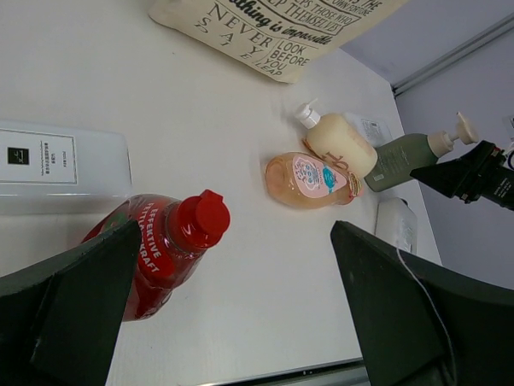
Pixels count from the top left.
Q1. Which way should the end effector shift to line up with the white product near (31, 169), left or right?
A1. left

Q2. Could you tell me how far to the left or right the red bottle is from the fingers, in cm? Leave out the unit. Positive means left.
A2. +3.0

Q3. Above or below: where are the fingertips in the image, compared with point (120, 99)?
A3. below

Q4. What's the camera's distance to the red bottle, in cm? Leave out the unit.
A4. 17.0

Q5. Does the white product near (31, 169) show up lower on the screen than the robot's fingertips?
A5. no

